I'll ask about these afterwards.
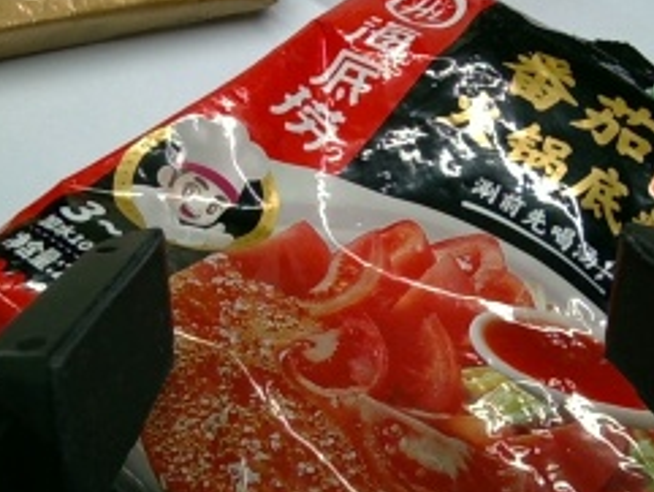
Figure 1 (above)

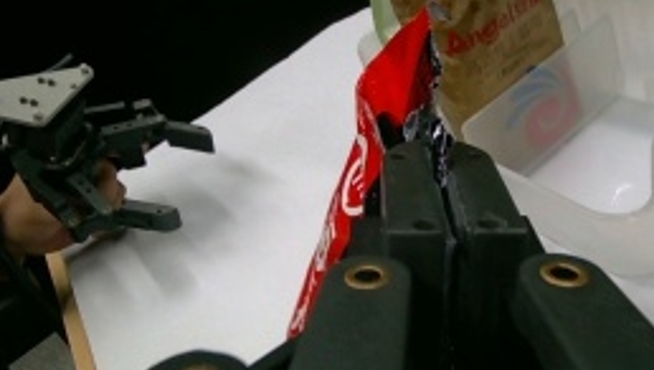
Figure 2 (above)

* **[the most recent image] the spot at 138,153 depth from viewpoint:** 480 mm
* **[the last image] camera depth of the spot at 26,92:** 406 mm
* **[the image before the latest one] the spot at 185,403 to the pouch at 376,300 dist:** 51 mm
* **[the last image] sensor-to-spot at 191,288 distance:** 411 mm
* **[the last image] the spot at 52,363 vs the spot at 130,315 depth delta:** 1120 mm
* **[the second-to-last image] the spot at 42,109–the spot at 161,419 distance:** 126 mm
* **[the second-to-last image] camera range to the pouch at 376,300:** 138 mm
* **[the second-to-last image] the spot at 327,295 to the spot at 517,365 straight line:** 46 mm
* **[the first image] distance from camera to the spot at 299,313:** 126 mm
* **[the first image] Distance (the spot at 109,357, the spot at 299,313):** 57 mm
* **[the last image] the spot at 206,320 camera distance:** 376 mm
